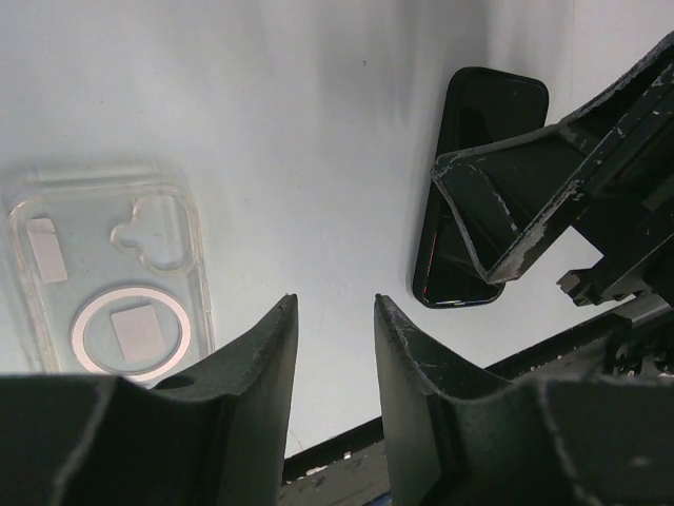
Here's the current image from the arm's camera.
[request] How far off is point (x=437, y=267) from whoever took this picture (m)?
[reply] approximately 0.263 metres
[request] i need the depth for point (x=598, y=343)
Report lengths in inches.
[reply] approximately 14.8 inches
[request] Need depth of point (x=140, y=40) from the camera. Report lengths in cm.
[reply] approximately 17.5 centimetres
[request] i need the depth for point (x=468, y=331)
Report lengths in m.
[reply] approximately 0.308 metres
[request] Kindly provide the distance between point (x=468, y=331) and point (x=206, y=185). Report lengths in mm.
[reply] approximately 215 millimetres
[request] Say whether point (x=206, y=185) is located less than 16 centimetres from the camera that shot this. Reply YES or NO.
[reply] NO
